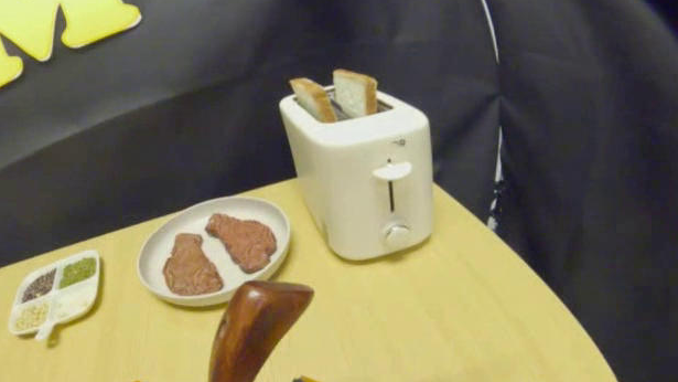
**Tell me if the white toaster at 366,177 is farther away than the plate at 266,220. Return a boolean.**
False

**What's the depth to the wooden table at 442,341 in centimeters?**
Approximately 28.3 cm

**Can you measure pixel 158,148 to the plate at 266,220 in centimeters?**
Approximately 28.5 cm

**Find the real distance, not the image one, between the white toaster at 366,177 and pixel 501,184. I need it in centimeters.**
Approximately 71.6 cm

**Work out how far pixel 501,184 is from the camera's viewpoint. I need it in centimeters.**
Approximately 90.2 cm

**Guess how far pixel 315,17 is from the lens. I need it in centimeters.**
Approximately 60.7 cm

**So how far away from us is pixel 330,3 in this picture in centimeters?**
Approximately 60.6 cm

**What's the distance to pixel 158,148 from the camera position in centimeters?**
Approximately 58.3 cm

